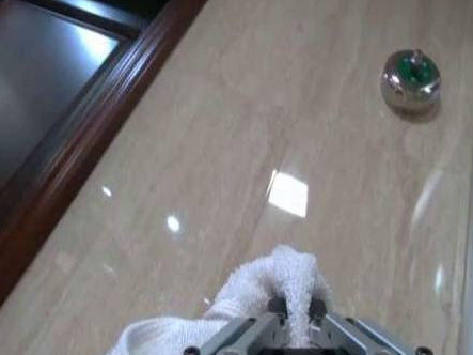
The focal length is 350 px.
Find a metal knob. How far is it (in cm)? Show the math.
Location: (411, 79)
Opposite edges: (381, 81), (440, 81)
Apparent size = 440 - 381 = 59 px
Real size ≈ 8.9 cm
Distance from the camera = focal length * real size / apparent size = 350 * 8.9 / 59 = 52.8 cm
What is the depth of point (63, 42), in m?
0.784
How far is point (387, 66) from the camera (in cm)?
55.6
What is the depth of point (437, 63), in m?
0.591
